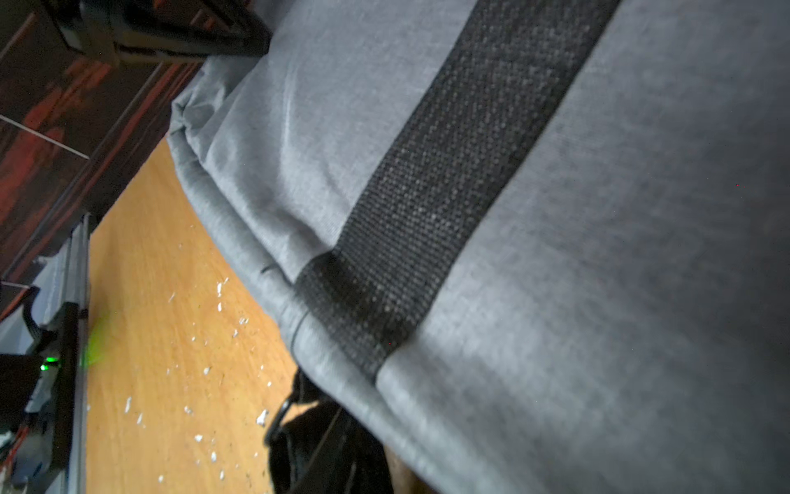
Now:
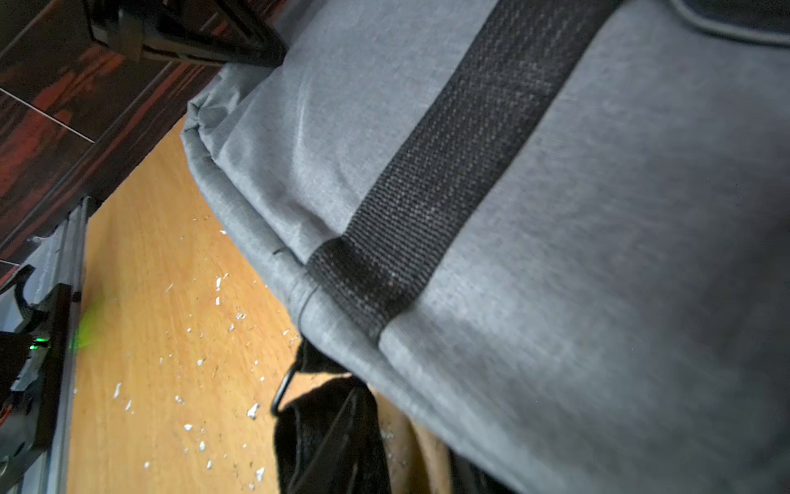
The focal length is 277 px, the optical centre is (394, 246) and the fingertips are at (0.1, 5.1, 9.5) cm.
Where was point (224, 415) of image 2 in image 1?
[233, 423]
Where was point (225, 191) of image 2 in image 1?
[212, 199]
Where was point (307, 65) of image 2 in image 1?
[292, 52]
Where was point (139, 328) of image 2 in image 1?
[145, 340]
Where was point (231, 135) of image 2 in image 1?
[216, 136]
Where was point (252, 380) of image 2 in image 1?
[259, 385]
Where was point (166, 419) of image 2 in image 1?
[176, 431]
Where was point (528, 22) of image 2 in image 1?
out of view
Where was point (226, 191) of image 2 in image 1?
[213, 200]
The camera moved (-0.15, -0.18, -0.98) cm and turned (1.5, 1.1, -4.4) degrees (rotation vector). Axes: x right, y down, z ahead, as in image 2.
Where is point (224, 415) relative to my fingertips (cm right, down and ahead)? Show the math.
Same point in image 1: (233, 423)
Lens distortion: small, but non-square pixels can throw off triangulation
Estimated depth ≈ 16.3 cm
Right of the camera ≈ -10.0 cm
Down from the camera ≈ 9.3 cm
Offset = (right, down, depth) - fingertips = (-10.0, 9.3, 16.3) - (0.1, 5.1, 9.5) = (-10.1, 4.2, 6.8) cm
Between the fingers? no
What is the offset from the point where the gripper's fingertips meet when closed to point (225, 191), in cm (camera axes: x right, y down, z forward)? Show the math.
Same point in image 1: (212, 199)
Lens distortion: small
With the camera's turn undone = (212, 199) rotated by (-1.5, -1.1, 4.4) degrees = (209, 192)
Disparity in x = 209 - 225 = -16 px
Pixels from centre = 209 - 394 = -185 px
Depth = (focal length × move right - pixels from centre × move ahead) / disparity = (277 × (-0.15) - (-185) × (-0.98)) / (-16) = (-41.55 - 181.3) / (-16) = -222.85 / (-16) = 13.9 cm
Right of the camera ≈ -8.5 cm
Down from the camera ≈ -2.6 cm
Offset = (right, down, depth) - fingertips = (-8.5, -2.6, 13.9) - (0.1, 5.1, 9.5) = (-8.6, -7.7, 4.4) cm
Between the fingers? no
